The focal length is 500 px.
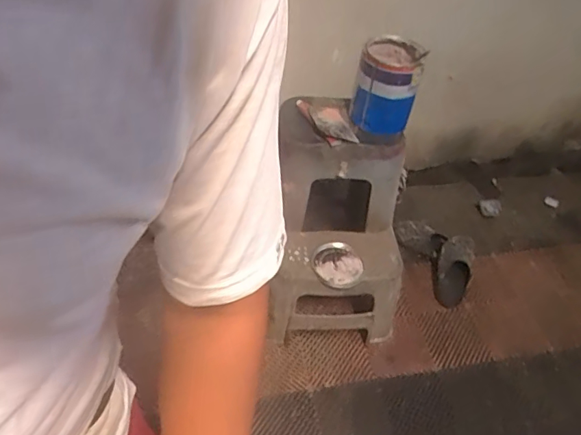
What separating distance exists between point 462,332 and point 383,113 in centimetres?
78.1

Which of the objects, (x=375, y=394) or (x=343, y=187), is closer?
(x=375, y=394)

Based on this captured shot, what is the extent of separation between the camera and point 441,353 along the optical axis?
1.586 m

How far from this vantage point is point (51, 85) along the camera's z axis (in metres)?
0.203

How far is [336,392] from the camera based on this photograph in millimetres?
1465

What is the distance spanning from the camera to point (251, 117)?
30.4cm

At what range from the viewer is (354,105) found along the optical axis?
1.343 m

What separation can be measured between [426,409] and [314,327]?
406mm

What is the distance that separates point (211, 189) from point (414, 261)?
1.587 metres

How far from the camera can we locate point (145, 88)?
0.236m

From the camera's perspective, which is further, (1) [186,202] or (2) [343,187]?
(2) [343,187]

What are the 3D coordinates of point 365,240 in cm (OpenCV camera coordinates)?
(22.5, 6.9, 150.1)

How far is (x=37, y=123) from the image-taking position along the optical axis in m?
0.203

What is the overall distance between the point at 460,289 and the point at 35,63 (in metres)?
1.640

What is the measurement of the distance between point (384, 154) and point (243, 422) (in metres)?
1.047

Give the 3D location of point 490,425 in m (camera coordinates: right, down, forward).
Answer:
(0.577, 0.603, 1.443)

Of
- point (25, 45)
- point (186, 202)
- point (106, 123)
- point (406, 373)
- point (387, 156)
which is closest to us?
point (25, 45)

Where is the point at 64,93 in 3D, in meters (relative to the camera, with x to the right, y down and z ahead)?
(-0.094, -0.052, 0.208)

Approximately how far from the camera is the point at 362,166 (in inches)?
54.62

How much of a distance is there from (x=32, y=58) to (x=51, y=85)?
12 mm

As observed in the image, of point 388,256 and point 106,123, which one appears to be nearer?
point 106,123

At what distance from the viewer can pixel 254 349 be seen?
1.295ft

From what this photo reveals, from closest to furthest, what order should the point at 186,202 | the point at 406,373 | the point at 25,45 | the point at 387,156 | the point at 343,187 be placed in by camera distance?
the point at 25,45 < the point at 186,202 < the point at 387,156 < the point at 406,373 < the point at 343,187
